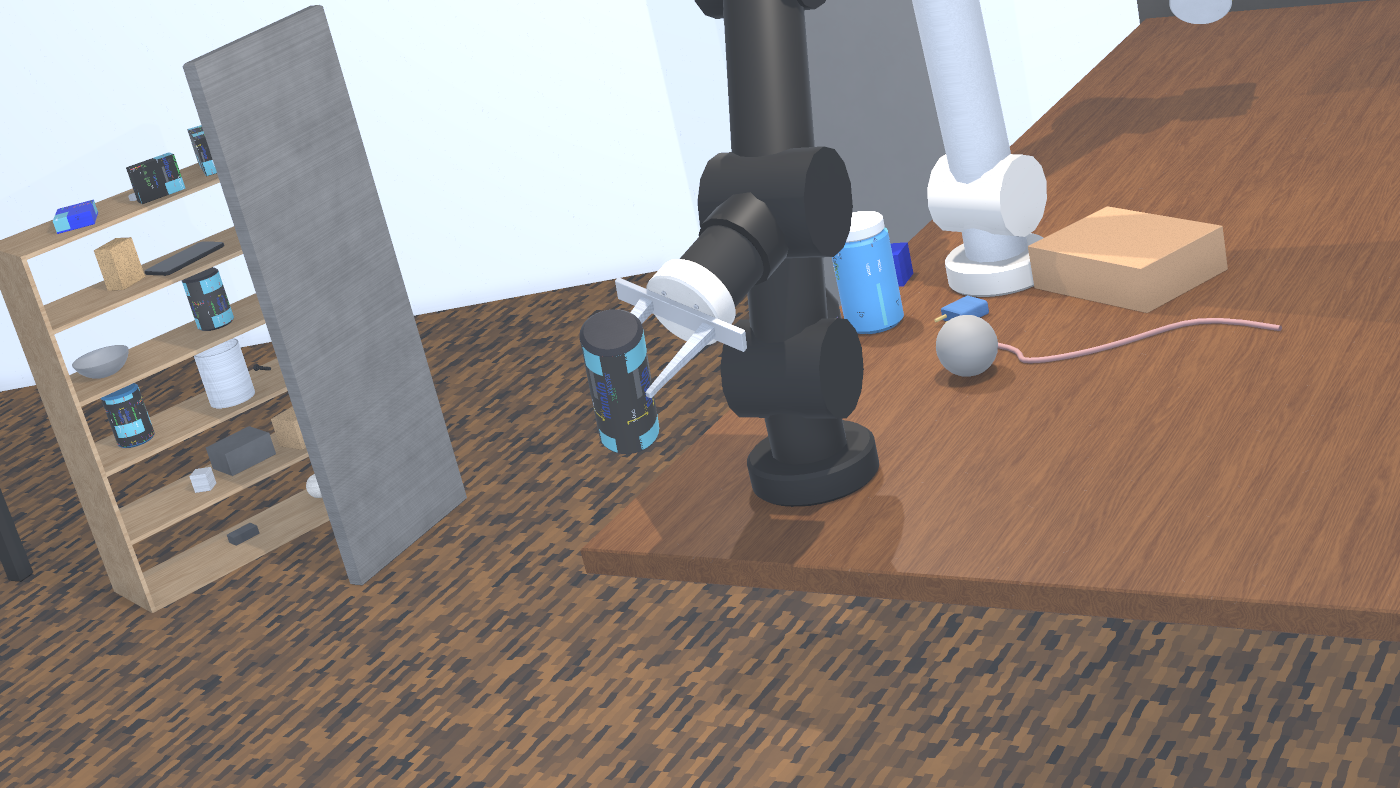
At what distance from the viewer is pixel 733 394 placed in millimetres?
1963

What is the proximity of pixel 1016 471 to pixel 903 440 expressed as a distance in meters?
0.156

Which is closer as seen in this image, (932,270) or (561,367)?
(932,270)

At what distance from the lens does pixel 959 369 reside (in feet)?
7.037

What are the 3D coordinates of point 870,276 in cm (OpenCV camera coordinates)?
(19.7, -13.6, 230.8)

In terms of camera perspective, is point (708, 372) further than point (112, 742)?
Yes

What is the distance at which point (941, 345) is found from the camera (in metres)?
2.147

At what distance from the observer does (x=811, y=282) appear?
1.933 m

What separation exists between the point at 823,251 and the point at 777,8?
24.2cm

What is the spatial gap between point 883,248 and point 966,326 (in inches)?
8.19

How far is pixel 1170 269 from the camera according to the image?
2229 mm

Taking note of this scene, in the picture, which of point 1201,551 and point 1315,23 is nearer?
point 1201,551

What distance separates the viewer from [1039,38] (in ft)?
15.779

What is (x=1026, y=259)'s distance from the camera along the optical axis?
2.356 metres

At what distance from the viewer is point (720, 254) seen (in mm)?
1747

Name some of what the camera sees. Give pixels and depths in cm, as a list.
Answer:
- ball (966, 345): 213.0 cm
- box (1128, 258): 223.5 cm

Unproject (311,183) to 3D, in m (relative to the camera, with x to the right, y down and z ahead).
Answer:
(-0.712, -0.386, 3.663)

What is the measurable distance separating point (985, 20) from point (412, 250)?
155.6cm
